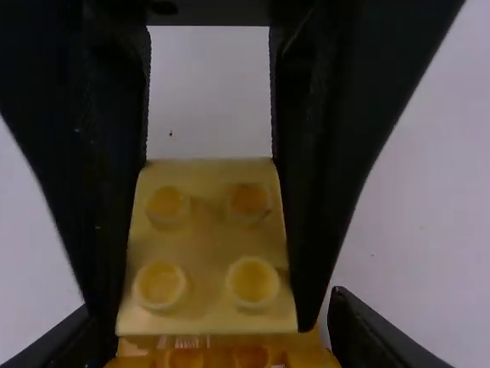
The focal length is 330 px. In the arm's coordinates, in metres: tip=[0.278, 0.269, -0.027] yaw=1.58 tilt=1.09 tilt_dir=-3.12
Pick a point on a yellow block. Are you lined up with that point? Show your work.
Yellow block: at (208, 224)
Spot straight below the gripper: (222, 307)
Offset right in the image ~ -0.002 m
Offset up in the image ~ 0.009 m
Image right, in the arm's axes = (cos(yaw), sin(yaw)) = (cos(1.58), sin(1.58)) = (-0.009, 1.000)
Image up, in the arm's axes = (-sin(yaw), cos(yaw)) = (-1.000, -0.009)
Move = offset right * image right + offset up * image up = -0.002 * (-0.009, 1.000) + 0.009 * (-1.000, -0.009) = (-0.009, -0.002) m
Goal = tip + move = (0.278, 0.269) + (-0.009, -0.002) = (0.269, 0.267) m
Length of the move = sqrt((-0.009)**2 + (-0.002)**2) = 0.009 m
Lined up (within 0.02 m)? 0.009 < 0.02, so yes
